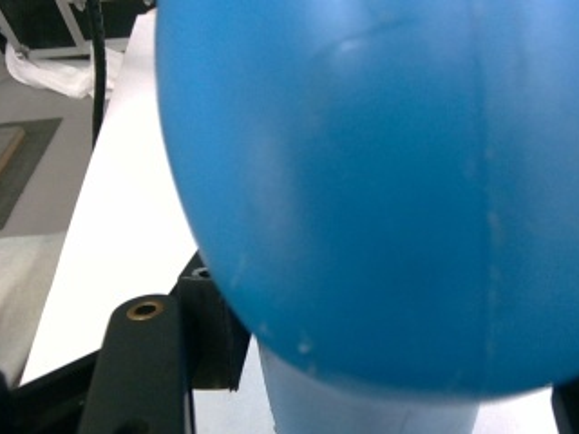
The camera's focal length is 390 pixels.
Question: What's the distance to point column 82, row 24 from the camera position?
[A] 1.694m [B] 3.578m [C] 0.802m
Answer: [A] 1.694m

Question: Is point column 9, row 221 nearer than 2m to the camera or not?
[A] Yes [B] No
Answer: [A] Yes

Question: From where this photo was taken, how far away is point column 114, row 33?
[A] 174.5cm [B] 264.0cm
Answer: [A] 174.5cm

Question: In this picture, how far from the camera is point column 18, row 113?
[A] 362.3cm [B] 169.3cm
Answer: [B] 169.3cm

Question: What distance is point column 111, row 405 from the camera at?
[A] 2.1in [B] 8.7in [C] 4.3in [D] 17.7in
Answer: [A] 2.1in

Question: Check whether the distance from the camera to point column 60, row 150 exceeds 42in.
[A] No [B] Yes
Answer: [B] Yes

